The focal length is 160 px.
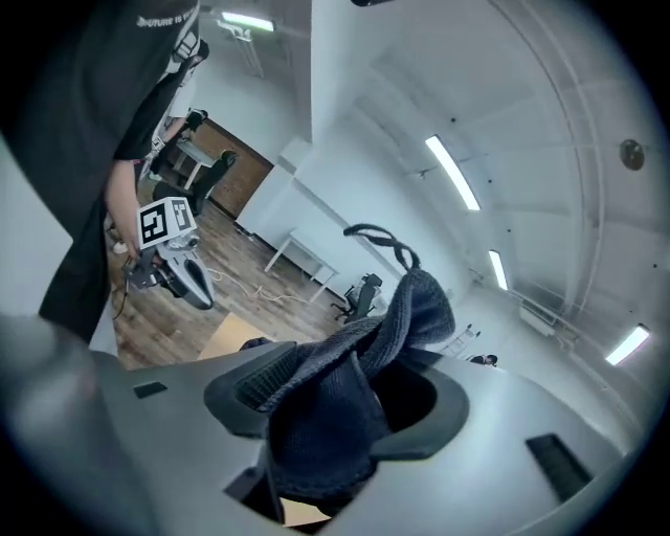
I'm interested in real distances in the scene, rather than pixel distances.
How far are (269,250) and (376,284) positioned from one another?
2.212m

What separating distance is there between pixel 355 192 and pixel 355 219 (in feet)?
1.765

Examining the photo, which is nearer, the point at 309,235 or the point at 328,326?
the point at 328,326

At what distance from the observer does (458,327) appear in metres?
3.575

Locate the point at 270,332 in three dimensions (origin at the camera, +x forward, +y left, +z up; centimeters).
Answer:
(155.3, 65.8, -71.7)

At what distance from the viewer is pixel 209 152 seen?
2401 mm

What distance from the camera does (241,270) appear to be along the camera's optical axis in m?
1.991

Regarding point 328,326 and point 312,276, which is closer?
point 328,326

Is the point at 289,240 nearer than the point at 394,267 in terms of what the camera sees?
Yes

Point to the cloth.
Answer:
[330, 420]

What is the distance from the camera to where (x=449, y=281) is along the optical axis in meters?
3.750

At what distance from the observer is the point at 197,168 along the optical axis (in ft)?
6.177

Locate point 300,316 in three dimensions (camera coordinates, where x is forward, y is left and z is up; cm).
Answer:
(219.5, 45.1, -74.1)

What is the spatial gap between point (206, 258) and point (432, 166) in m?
3.762

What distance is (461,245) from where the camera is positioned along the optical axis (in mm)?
3315

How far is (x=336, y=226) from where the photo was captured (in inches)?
124.52

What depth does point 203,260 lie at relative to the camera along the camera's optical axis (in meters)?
1.559

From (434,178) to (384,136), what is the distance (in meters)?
1.226
